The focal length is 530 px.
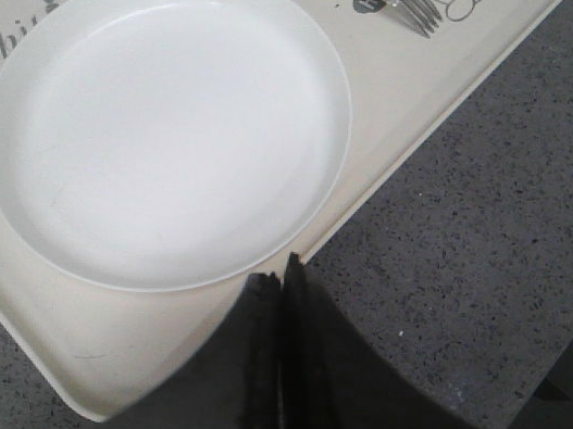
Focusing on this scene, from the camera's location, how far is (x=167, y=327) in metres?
0.246

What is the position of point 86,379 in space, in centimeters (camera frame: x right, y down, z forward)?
(-8.8, 7.2, 23.8)

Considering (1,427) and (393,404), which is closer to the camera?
(393,404)

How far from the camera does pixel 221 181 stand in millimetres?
270

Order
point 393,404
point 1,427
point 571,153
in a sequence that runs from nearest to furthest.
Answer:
point 393,404, point 1,427, point 571,153

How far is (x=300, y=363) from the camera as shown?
90 millimetres

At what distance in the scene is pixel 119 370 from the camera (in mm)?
240

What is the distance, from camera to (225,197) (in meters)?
0.267

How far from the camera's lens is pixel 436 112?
285 millimetres

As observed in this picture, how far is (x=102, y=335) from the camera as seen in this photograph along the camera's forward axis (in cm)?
24.6

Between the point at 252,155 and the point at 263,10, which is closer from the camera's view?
the point at 252,155

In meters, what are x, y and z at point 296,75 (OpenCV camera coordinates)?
(0.005, -0.076, 0.289)

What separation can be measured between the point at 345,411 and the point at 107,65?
0.899 ft

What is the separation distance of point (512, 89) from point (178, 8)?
19.4 centimetres

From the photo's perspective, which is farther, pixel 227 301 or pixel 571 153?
pixel 571 153

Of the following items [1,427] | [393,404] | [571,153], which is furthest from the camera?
[571,153]

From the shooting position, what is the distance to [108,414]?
228mm

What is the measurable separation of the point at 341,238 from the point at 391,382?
0.612 feet

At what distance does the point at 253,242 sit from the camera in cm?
25.5

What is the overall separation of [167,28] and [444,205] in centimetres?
18.3

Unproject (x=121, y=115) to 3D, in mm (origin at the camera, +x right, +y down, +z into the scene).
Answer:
(-89, -53, 285)

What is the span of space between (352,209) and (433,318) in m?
0.063

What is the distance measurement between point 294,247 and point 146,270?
7.0 centimetres
